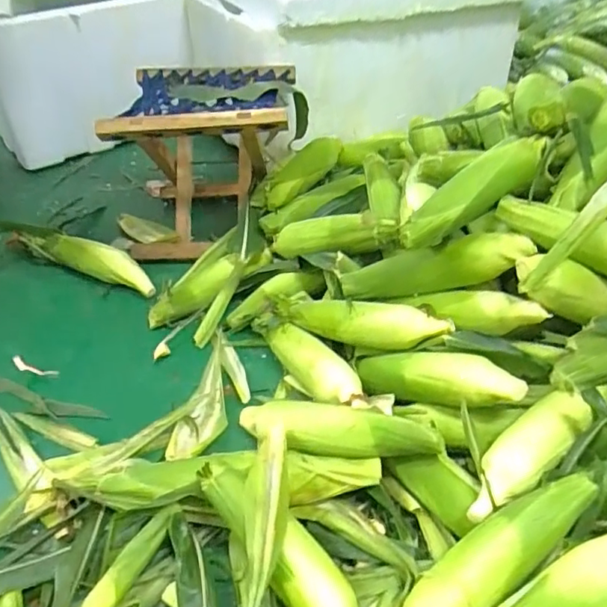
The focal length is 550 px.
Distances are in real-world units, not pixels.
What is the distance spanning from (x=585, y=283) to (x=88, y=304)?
2.338 feet

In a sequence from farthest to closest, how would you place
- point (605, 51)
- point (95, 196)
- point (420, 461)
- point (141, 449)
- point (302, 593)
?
point (605, 51) > point (95, 196) > point (141, 449) > point (420, 461) > point (302, 593)

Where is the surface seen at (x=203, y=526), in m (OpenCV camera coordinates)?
(-0.104, 0.233, 0.571)

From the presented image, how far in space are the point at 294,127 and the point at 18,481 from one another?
2.393 ft

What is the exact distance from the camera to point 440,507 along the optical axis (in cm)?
54.9

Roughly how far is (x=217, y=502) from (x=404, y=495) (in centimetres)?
19.2

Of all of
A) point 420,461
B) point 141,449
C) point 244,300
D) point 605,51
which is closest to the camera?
point 420,461

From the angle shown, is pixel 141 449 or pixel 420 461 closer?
pixel 420 461

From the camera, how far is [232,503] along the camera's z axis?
516 mm

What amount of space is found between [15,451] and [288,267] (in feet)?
1.40

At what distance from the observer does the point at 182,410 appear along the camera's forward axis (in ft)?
2.17

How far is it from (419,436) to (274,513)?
0.16 m

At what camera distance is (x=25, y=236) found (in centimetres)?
92.7

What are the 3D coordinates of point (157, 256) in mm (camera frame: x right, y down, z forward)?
(-247, -79, 927)

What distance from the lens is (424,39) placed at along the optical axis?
3.936ft

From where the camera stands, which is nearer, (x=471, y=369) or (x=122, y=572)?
(x=122, y=572)

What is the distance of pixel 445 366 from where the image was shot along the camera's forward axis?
1.972 ft

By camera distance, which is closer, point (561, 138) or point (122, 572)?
point (122, 572)

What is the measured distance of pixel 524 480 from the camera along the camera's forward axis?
20.13 inches

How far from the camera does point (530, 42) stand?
200.4 cm

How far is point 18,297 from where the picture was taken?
917 mm

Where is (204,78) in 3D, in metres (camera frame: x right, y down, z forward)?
(-0.162, -0.370, 0.899)

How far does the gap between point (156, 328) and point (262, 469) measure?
34.4 centimetres
